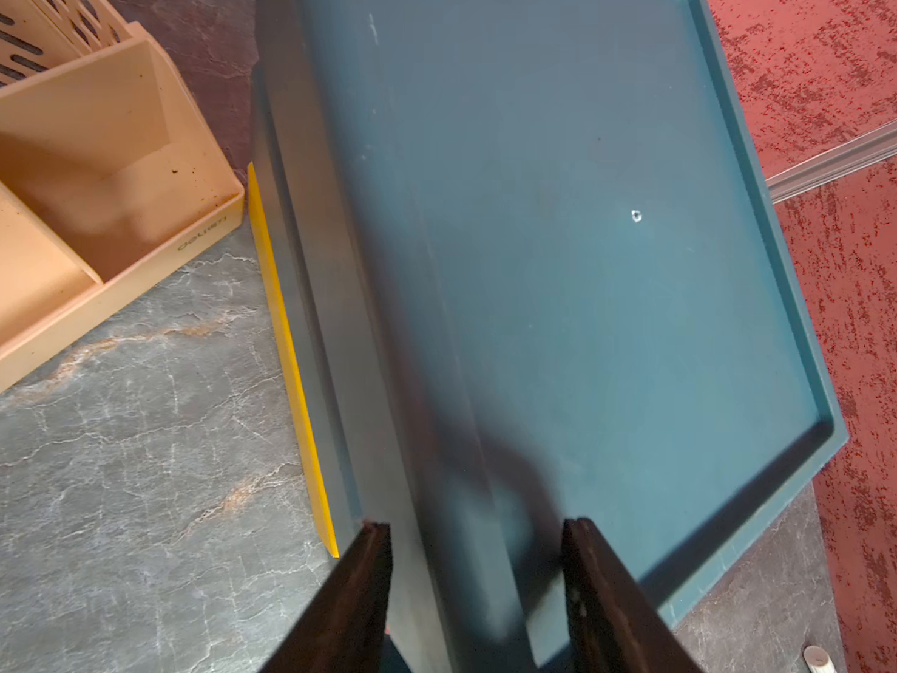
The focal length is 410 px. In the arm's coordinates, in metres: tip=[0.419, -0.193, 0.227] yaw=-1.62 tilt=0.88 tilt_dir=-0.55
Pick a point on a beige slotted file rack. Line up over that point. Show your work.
Beige slotted file rack: at (71, 185)
Spot straight below the gripper: (477, 539)
Gap right in the picture ≈ -0.148 m
Gap up in the picture ≈ 0.147 m
Picture right, in the arm's axes = (cos(yaw), sin(yaw)) = (cos(-1.62), sin(-1.62)) = (-0.049, -0.999)
Picture up, in the arm's axes = (-sin(yaw), cos(yaw)) = (0.999, -0.049)
Move = gap right × picture right + gap up × picture up = -0.148 × (-0.049, -0.999) + 0.147 × (0.999, -0.049) = (0.154, 0.141) m
New position = tip + move = (0.419, -0.193) + (0.154, 0.141) = (0.573, -0.052) m
Distance to move = √(0.154² + 0.141²) = 0.209 m
Lined up before the move (within 0.02 m)? 0.209 ≥ 0.02, so no
